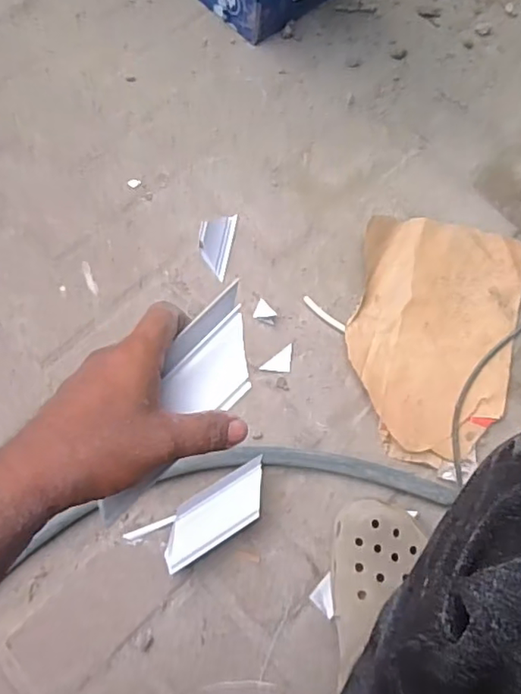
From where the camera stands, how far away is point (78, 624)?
0.660m

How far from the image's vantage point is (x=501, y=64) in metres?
0.908

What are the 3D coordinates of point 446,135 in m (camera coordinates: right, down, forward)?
(0.288, -0.329, 0.882)

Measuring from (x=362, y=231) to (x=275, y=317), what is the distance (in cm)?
17.4

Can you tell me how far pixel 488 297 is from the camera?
76.1 cm

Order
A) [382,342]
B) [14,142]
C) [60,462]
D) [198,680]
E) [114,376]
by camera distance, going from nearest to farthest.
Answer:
[60,462] → [114,376] → [198,680] → [382,342] → [14,142]

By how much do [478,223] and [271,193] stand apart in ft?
0.991

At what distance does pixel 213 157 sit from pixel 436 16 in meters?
0.467

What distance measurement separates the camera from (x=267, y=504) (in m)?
0.686

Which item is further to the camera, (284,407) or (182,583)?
(284,407)

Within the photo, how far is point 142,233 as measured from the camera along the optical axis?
0.823m

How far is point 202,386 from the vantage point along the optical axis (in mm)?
383

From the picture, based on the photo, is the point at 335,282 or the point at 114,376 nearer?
the point at 114,376

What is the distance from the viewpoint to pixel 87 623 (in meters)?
0.661

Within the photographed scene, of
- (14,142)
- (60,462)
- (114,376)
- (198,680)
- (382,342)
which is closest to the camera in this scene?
(60,462)

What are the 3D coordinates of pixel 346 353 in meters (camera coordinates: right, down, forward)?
(0.110, 0.007, 0.742)

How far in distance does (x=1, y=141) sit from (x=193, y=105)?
11.56 inches

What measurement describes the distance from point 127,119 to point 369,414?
0.580 metres

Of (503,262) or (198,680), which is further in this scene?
(503,262)

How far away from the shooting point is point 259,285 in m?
0.788

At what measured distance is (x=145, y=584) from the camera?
0.671 m

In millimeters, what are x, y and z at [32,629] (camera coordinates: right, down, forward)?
(-248, 307, 658)

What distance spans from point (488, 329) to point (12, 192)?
0.692 meters
